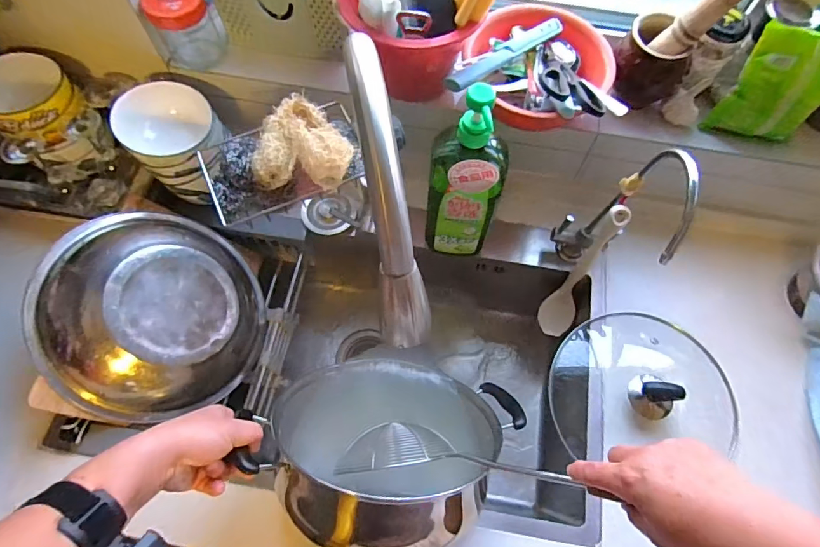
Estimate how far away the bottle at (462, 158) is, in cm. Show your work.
Edge pixels: (474, 83), (463, 256)
True size ~ 21.8 cm
Apparent size = sqrt((474 - 463)**2 + (256 - 83)**2) = 173 px
Focal length ~ 450 px
Distance from the camera = focal length * true size / apparent size = 450 * 21.8 / 173 = 56.7 cm
